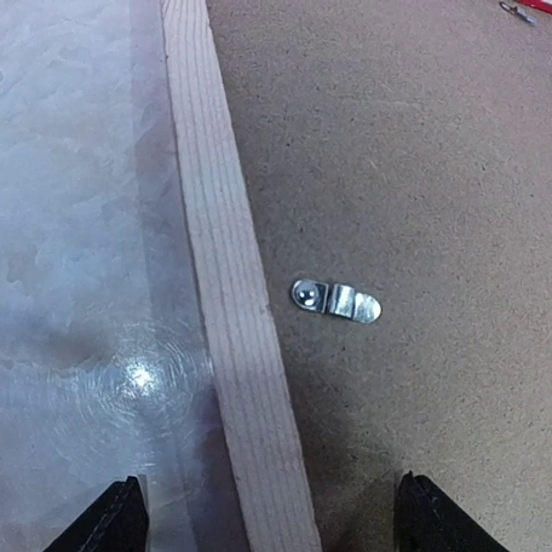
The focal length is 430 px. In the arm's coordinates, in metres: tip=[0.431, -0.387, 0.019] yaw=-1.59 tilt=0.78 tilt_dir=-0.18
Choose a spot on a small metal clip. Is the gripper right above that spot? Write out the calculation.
Small metal clip: at (341, 302)
Going straight down, the gripper lands at: (269, 502)
Gap right in the picture ≈ 0.019 m
Gap up in the picture ≈ 0.050 m
Picture right, in the arm's axes = (cos(yaw), sin(yaw)) = (cos(-1.59), sin(-1.59)) = (-0.019, -1.000)
Picture up, in the arm's axes = (-sin(yaw), cos(yaw)) = (1.000, -0.019)
Move = gap right × picture right + gap up × picture up = 0.019 × (-0.019, -1.000) + 0.050 × (1.000, -0.019) = (0.050, -0.020) m
Goal = tip + move = (0.431, -0.387) + (0.050, -0.020) = (0.481, -0.407) m
Distance to move = √(0.050² + (-0.020)²) = 0.054 m
Lined up (within 0.02 m)? 0.054 ≥ 0.02, so no
